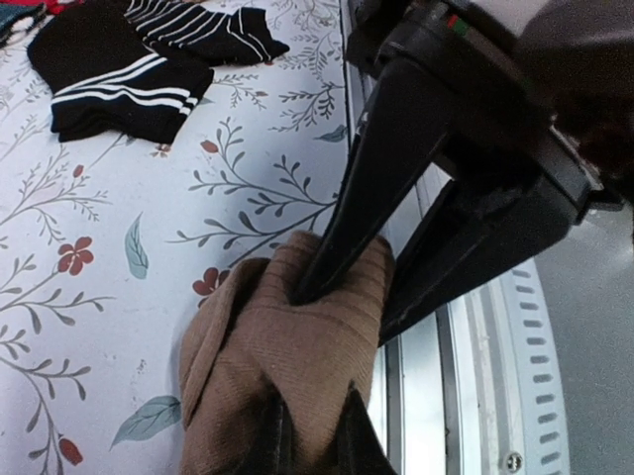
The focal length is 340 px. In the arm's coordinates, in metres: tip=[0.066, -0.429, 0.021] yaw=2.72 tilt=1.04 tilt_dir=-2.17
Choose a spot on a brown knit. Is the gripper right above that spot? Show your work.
Brown knit: pixel (250, 343)
Spot straight below the gripper: (315, 403)
Error right in the image ≈ -0.022 m
Error up in the image ≈ 0.015 m
Image right, in the arm's axes = (cos(yaw), sin(yaw)) = (cos(2.72), sin(2.72)) = (-0.912, 0.409)
Image up, in the arm's axes = (-sin(yaw), cos(yaw)) = (-0.409, -0.912)
Move = error right × image right + error up × image up = -0.022 × (-0.912, 0.409) + 0.015 × (-0.409, -0.912) = (0.014, -0.023) m
Goal = tip + move = (0.066, -0.429) + (0.014, -0.023) = (0.080, -0.452) m
Length of the move = √(0.014² + (-0.023)²) = 0.027 m
Lined up (within 0.02 m)? 0.027 ≥ 0.02, so no
